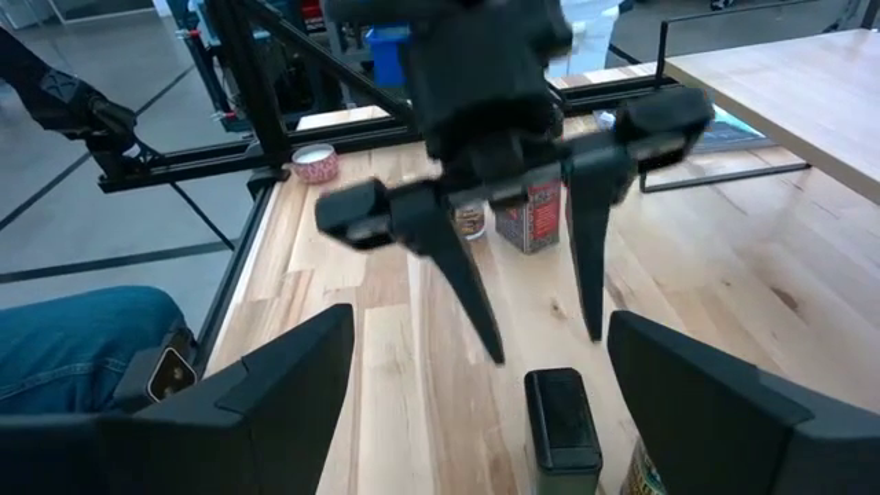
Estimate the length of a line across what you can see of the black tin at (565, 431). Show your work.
True size: about 3.1 cm
Opposite edges: (532, 435), (594, 428)
Apparent size = sqrt((594 - 532)^2 + (435 - 428)^2) = 62 px
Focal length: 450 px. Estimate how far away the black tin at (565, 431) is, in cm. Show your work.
Depth = focal length * true size / apparent size = 450 * 3.1 / 62 = 22.5 cm
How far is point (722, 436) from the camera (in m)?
0.070
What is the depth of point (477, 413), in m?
0.325
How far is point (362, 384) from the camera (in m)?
0.356
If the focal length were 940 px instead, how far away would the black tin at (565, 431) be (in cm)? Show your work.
Depth = focal length * true size / apparent size = 940 * 3.1 / 62 = 47.0 cm
